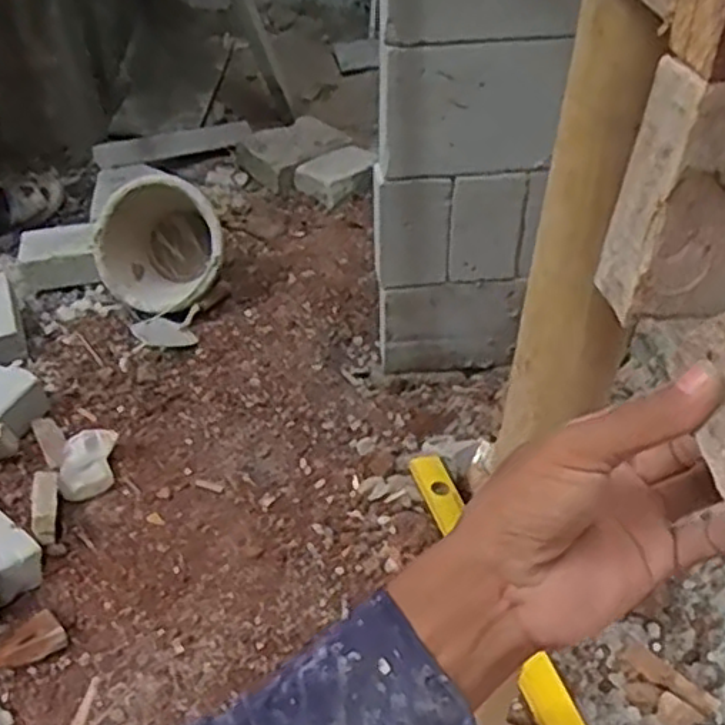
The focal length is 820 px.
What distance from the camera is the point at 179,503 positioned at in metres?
1.22

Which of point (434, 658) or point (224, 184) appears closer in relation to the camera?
point (434, 658)

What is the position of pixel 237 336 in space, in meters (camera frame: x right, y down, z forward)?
(-0.231, -0.048, 1.506)

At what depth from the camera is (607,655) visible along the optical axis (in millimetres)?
1131

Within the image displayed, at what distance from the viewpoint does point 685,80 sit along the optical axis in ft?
1.04

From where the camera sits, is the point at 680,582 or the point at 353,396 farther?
the point at 353,396

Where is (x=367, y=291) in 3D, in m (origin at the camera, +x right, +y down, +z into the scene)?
(0.008, -0.136, 1.613)

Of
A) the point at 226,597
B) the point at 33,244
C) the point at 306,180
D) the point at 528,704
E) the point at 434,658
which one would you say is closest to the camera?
the point at 434,658

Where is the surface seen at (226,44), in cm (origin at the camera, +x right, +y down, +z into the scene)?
(-40.4, -93.1, 246.2)

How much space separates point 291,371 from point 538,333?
934mm

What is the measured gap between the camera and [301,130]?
1.97 m

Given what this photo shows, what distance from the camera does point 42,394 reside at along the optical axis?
1346mm

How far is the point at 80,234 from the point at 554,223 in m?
1.33

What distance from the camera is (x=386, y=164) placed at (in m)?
1.25

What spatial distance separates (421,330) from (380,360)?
110 millimetres

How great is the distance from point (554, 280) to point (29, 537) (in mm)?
877

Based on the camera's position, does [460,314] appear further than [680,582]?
Yes

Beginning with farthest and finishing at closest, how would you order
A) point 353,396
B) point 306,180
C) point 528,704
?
point 306,180, point 353,396, point 528,704

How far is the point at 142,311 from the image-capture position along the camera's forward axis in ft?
5.07

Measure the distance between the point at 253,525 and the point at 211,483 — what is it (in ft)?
0.35

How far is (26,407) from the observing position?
1.31 meters

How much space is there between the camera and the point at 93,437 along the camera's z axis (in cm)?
128.0

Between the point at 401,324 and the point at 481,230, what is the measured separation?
0.711 feet
